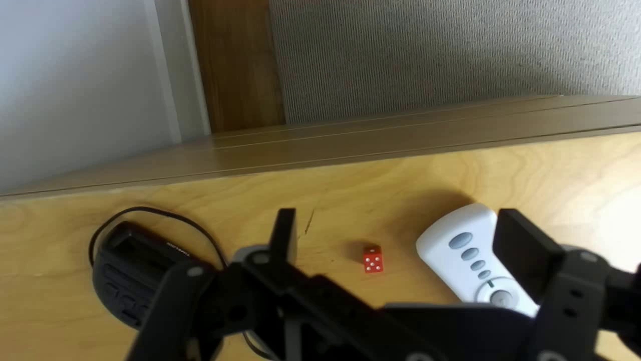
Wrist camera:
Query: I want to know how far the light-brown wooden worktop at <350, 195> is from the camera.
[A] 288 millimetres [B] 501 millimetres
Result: [A]
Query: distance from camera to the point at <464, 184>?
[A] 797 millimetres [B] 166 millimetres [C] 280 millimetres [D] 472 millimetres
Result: [C]
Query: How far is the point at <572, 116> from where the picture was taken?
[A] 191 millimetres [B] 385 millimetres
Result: [B]
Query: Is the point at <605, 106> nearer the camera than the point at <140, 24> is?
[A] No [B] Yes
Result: [B]
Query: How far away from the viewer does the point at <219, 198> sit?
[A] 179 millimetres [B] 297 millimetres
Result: [B]
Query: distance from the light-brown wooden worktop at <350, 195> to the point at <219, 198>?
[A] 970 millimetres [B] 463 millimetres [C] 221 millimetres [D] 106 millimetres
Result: [D]
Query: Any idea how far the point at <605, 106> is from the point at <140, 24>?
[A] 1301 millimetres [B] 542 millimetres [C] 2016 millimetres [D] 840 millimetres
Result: [D]
